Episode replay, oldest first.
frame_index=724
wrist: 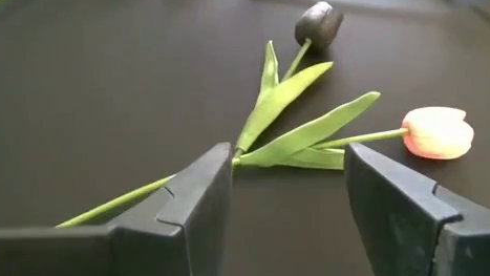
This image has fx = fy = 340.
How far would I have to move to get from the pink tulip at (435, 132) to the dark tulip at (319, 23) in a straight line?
0.12 m

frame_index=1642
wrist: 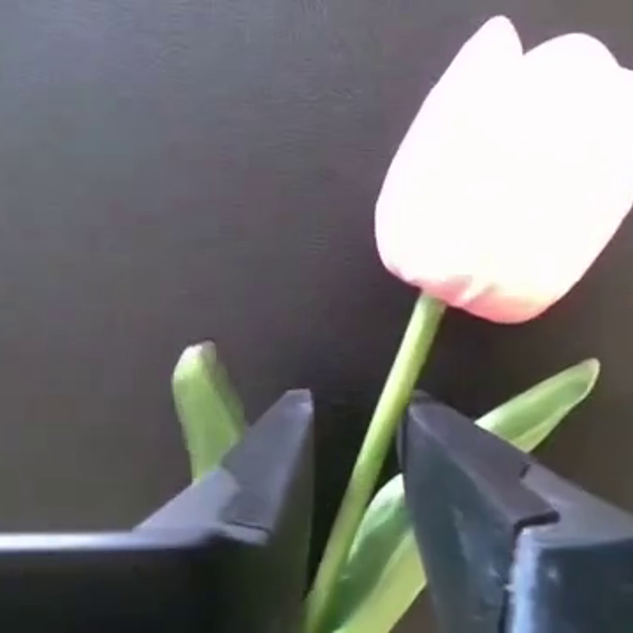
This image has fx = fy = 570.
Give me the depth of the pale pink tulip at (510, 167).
0.09 m

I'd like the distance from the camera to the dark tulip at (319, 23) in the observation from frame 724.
0.28 m

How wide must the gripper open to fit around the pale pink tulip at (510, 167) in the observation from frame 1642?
0.04 m

